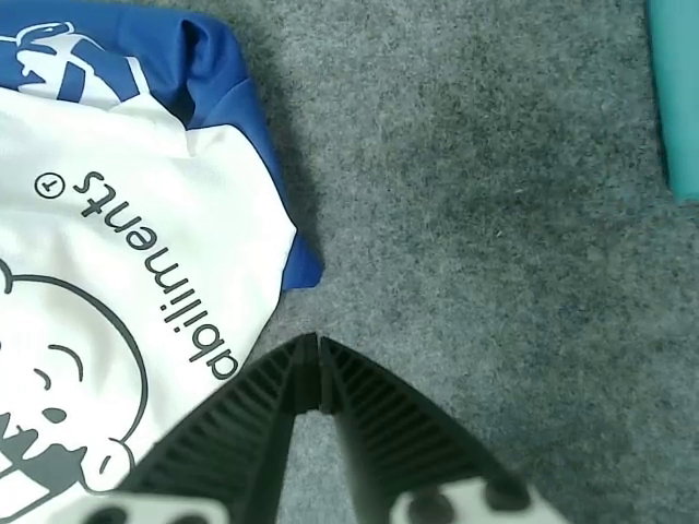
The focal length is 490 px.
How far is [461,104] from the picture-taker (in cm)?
25.4

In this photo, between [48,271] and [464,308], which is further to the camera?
[464,308]

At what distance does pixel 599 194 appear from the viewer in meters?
0.247

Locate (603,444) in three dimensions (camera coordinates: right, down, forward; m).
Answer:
(0.127, 0.090, 0.245)

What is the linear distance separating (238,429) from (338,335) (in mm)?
166

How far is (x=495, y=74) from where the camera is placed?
9.93 inches

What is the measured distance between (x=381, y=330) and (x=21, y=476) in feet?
0.590

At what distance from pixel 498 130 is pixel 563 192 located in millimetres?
45

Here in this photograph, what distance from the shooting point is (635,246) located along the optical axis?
0.245 metres

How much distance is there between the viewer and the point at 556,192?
0.816 ft

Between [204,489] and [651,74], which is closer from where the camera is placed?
[204,489]

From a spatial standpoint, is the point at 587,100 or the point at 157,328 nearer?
the point at 157,328

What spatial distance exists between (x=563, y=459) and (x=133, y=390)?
209 mm

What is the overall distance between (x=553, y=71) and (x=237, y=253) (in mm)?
181

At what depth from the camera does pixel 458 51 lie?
25.4cm

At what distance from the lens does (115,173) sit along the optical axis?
0.713 feet

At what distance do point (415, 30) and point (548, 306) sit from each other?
157mm

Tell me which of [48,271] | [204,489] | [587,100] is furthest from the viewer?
[587,100]

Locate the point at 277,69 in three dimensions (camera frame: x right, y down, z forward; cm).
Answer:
(-3.7, -10.3, 26.3)

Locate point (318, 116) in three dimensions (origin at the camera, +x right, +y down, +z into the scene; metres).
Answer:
(-0.015, -0.078, 0.261)

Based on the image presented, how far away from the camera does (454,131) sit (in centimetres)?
25.4

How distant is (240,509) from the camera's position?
0.074 m

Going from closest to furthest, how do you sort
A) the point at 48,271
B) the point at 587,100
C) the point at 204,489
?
the point at 204,489 < the point at 48,271 < the point at 587,100
